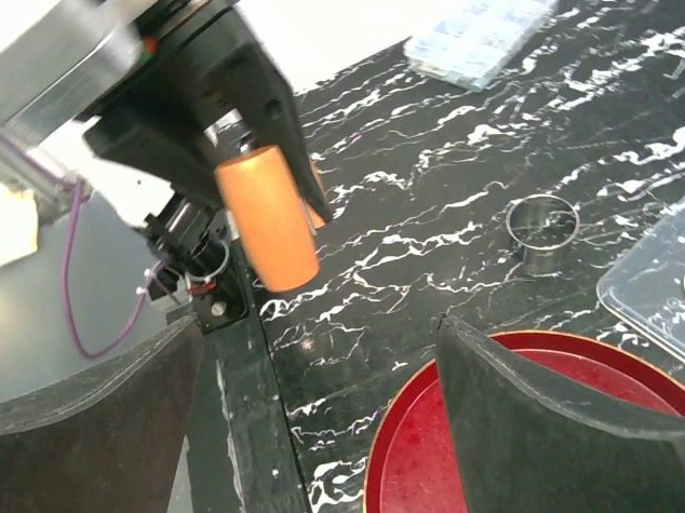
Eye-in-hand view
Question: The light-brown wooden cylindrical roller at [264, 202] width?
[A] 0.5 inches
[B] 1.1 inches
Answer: B

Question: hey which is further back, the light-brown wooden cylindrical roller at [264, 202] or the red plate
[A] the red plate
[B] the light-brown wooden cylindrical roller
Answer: A

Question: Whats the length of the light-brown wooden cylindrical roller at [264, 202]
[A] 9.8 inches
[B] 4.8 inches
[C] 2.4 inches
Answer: C

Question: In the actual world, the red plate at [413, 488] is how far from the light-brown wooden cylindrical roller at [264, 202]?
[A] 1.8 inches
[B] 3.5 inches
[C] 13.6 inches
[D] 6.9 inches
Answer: C

